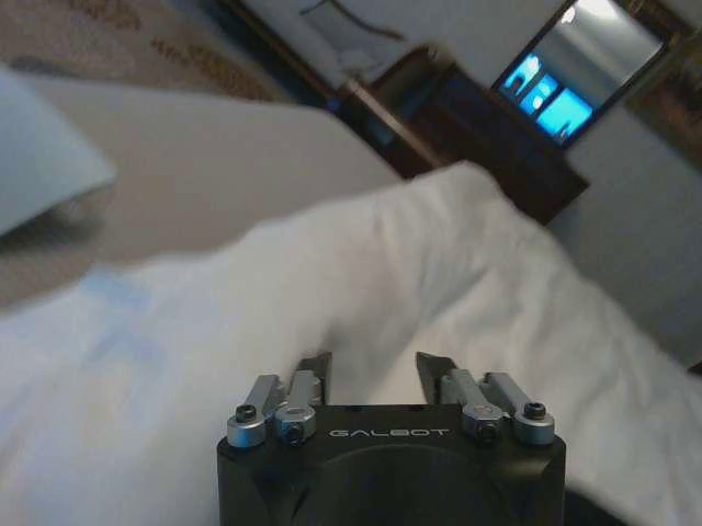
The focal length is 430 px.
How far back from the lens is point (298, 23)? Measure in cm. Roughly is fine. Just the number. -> 269
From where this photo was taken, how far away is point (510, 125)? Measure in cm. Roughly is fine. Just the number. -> 264
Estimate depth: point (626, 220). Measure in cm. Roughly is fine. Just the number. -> 300
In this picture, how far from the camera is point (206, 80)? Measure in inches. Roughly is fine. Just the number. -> 85
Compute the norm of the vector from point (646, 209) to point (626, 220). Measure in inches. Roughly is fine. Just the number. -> 5
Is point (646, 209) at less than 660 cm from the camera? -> yes
